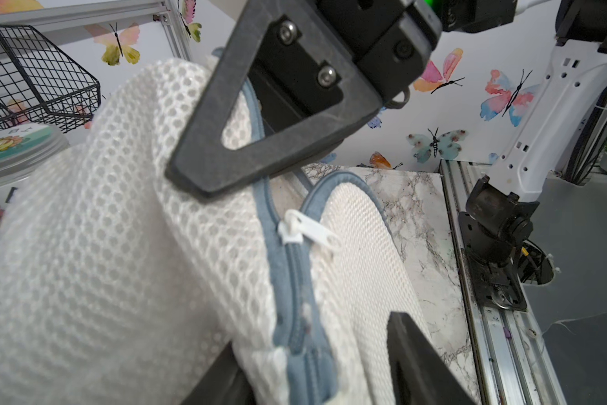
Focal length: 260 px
Input: The jar at (19, 143): offset from the fingertips, in the hand frame? (in cm)
Output: left 27.1, up 0.6, forward 15.6
